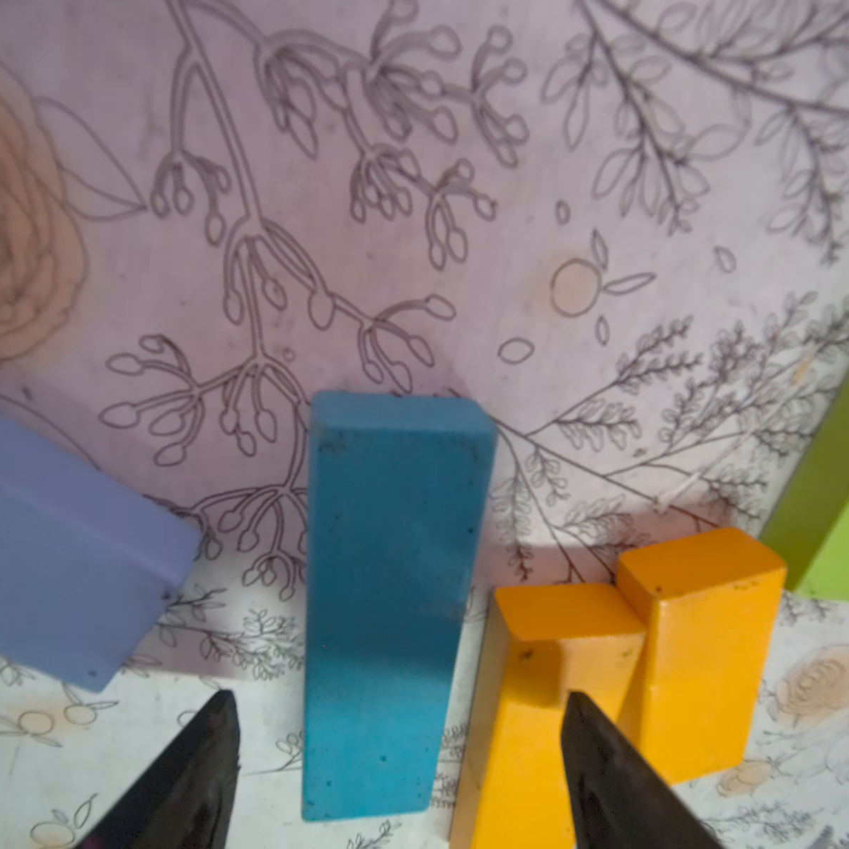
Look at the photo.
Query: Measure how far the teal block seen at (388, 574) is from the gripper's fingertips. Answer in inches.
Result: 1.3 inches
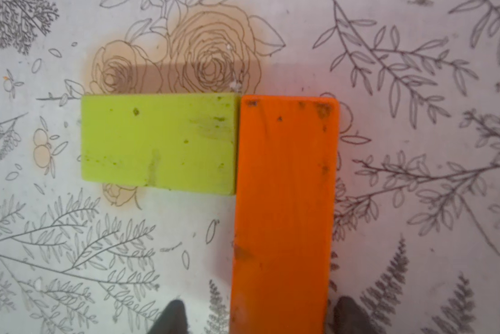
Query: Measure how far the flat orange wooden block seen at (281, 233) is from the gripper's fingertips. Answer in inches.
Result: 1.1 inches
